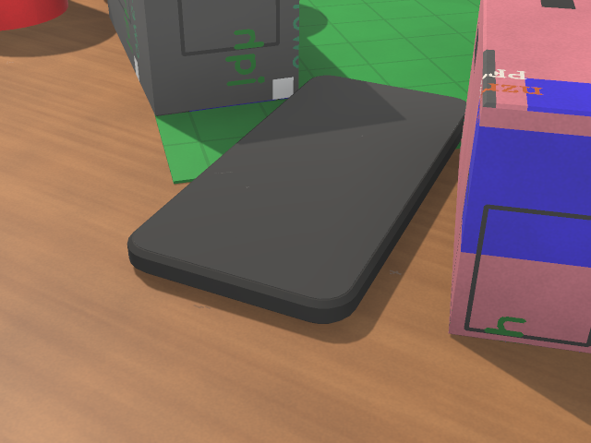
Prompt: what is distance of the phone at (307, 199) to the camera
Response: 247 mm

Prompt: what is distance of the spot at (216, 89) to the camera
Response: 319 mm

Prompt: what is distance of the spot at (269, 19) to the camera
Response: 311 mm

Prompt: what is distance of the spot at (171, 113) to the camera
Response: 319 mm

